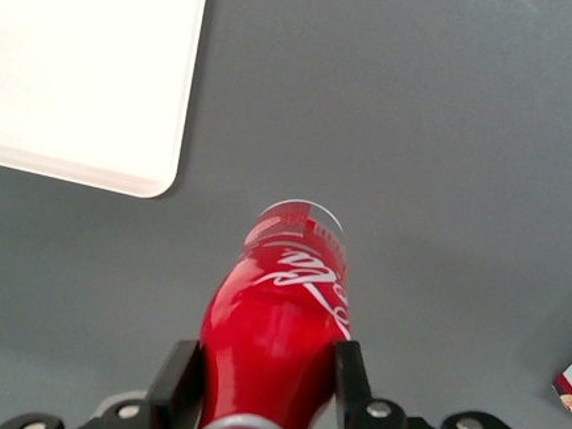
Input: Would you say the tray at pixel 21,20 sits under 1000 mm away from the camera? Write 1 for yes and 0 for no.
Output: 1
Input: I'd like to know the distance between the tray at pixel 21,20 and point 103,182. (in millimeters)
Output: 171 mm
Input: Depth comparison between point 103,182 and point 123,387: which is farther?
Output: Point 123,387
Input: What's the camera depth reading for point 329,320? (in millimeters)
Output: 164 mm
